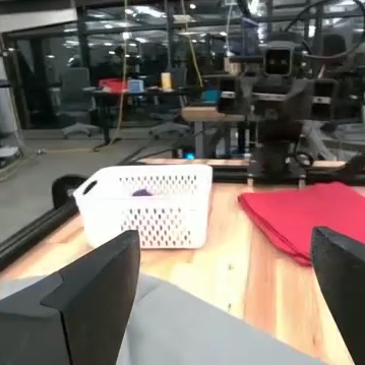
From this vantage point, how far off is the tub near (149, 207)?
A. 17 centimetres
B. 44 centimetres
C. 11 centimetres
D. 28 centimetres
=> B
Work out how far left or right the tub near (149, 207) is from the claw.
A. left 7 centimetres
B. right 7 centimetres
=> A
